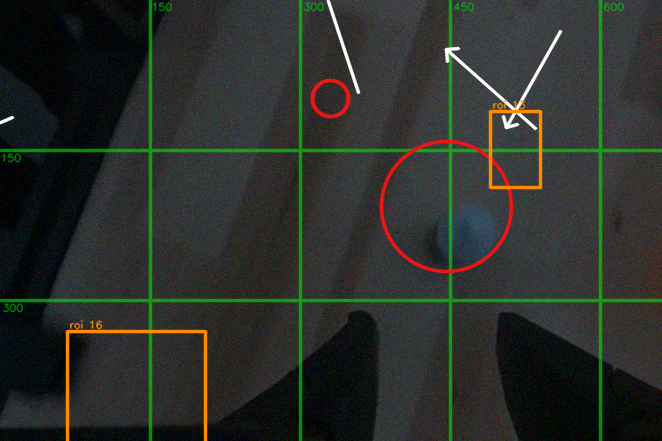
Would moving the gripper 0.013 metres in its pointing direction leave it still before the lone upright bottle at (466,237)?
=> Yes
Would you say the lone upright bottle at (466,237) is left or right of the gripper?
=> Right
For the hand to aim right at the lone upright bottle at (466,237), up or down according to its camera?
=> Up
